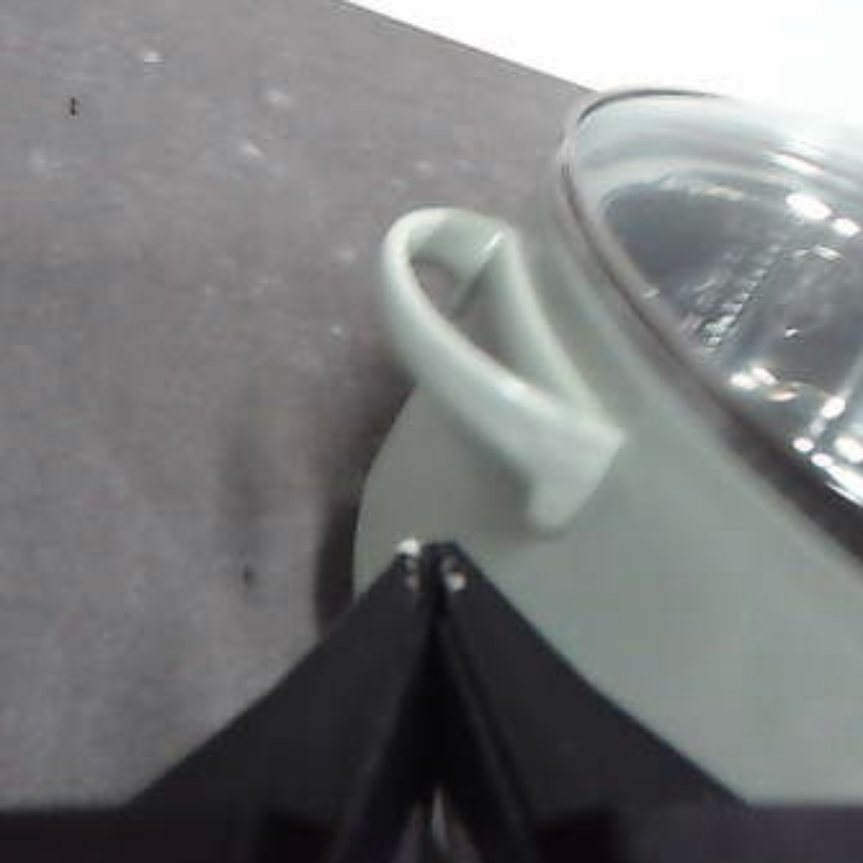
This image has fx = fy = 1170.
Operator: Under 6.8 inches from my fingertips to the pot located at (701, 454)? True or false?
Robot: True.
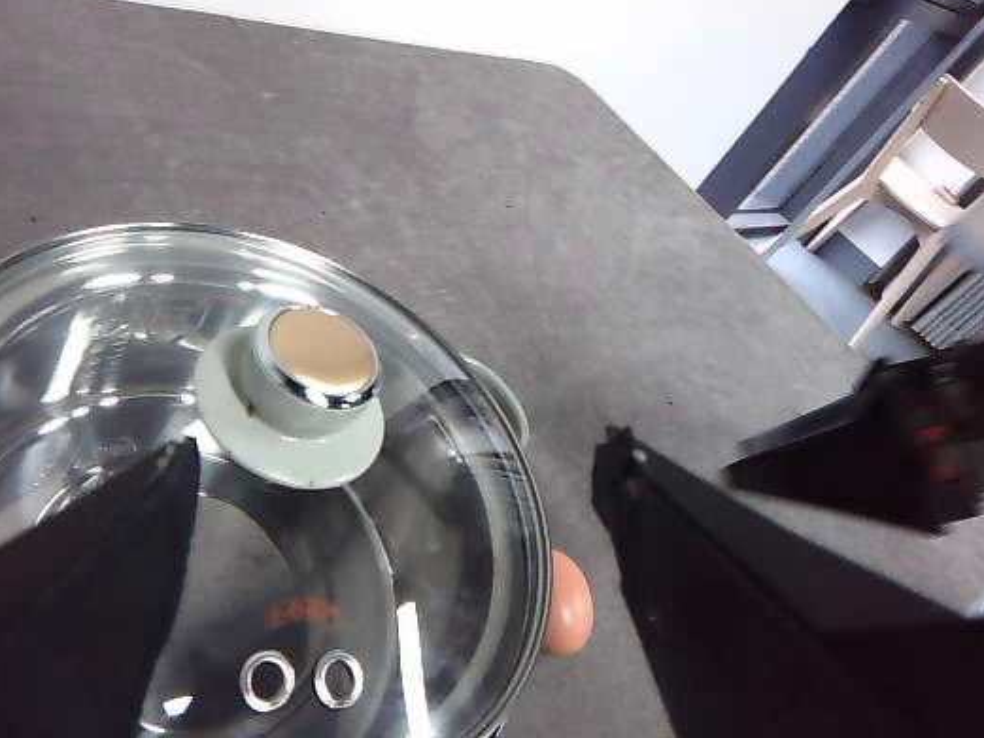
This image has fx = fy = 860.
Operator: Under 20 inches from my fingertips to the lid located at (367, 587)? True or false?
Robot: True.
